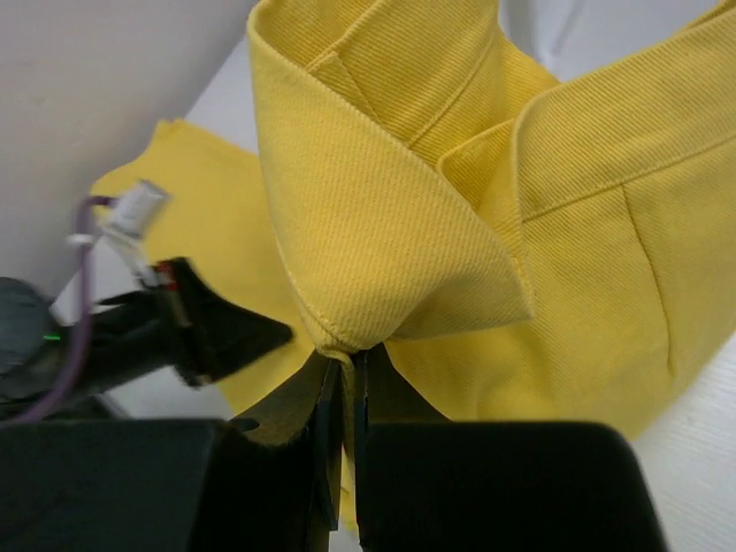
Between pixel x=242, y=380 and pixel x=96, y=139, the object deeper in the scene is pixel x=96, y=139.
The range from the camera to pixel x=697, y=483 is 0.274 meters.
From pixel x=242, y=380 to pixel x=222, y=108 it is 0.462 meters.
